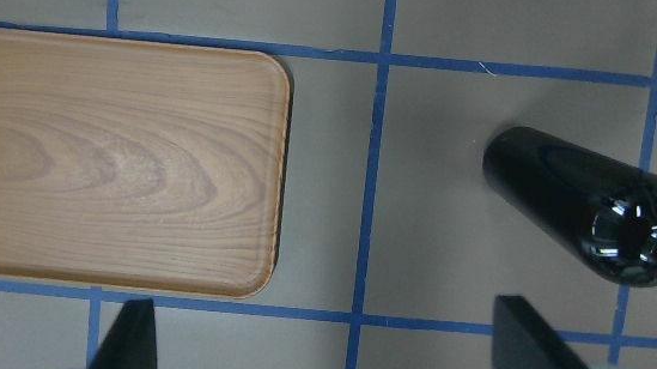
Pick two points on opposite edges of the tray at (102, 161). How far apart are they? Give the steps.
Actual size: about 22.5 cm
Edge pixels: (96, 283), (119, 39)
Apparent size = sqrt((119 - 96)^2 + (283 - 39)^2) = 245 px
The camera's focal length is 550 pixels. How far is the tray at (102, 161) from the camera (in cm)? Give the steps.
Distance from the camera = focal length * actual size / apparent size = 550 * 22.5 / 245 = 50.5 cm
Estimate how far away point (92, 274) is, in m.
0.51
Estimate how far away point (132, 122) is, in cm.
50.0
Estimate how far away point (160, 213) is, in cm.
50.7
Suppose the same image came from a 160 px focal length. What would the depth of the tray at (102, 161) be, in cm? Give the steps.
Distance from the camera = focal length * actual size / apparent size = 160 * 22.5 / 245 = 14.7 cm
